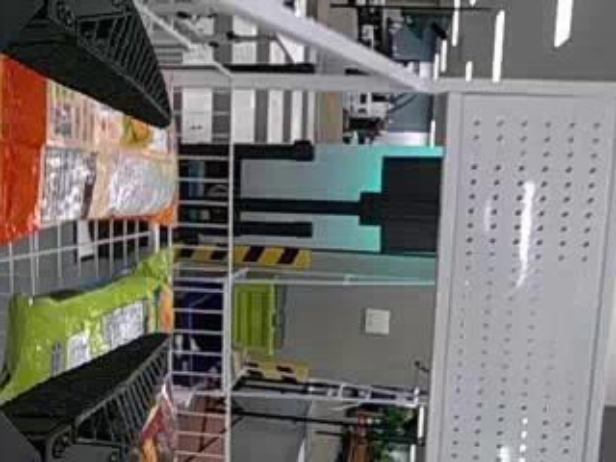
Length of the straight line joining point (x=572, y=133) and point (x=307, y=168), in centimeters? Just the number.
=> 180.7
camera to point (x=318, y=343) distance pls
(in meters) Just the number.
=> 2.240
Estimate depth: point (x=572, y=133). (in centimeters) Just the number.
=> 43.1
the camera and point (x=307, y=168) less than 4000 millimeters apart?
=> yes
